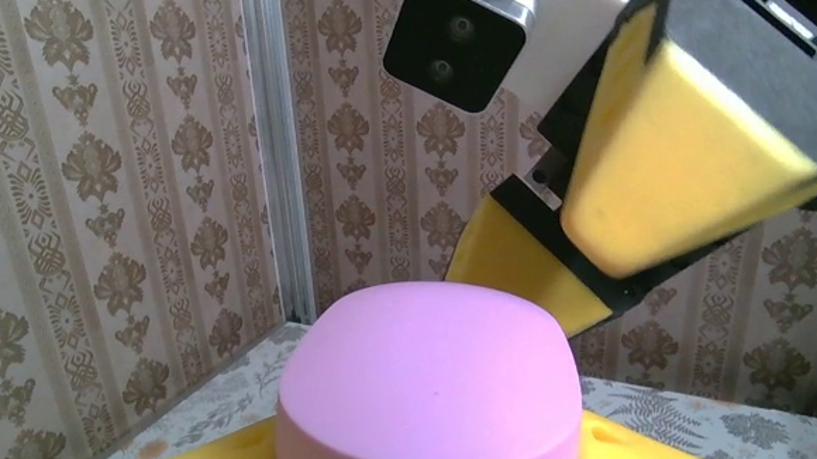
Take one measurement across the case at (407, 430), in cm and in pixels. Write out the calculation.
True size ≈ 4.0 cm
Edges: (275, 430), (581, 430)
Apparent size = 581 − 275 = 306 px
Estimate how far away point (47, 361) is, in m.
0.55
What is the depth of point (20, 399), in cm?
53.3
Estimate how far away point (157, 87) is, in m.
0.64
